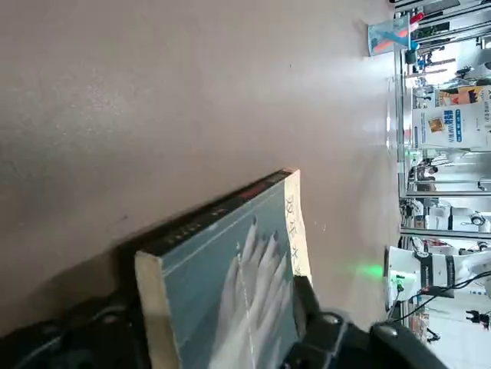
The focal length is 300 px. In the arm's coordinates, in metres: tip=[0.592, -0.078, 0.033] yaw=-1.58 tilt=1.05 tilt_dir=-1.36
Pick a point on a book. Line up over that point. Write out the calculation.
Book: at (229, 254)
Spot straight below the gripper: (225, 284)
Error right in the picture ≈ 0.005 m
Error up in the picture ≈ 0.016 m
Picture right, in the arm's axes = (cos(yaw), sin(yaw)) = (cos(-1.58), sin(-1.58)) = (-0.009, -1.000)
Picture up, in the arm's axes = (-sin(yaw), cos(yaw)) = (1.000, -0.009)
Move = error right · picture right + error up · picture up = 0.005 · (-0.009, -1.000) + 0.016 · (1.000, -0.009) = (0.016, -0.005) m
New position = tip + move = (0.592, -0.078) + (0.016, -0.005) = (0.608, -0.083) m
Distance to move = √(0.016² + (-0.005)²) = 0.017 m
Lined up before moving (within 0.02 m)? 0.017 < 0.02, so yes
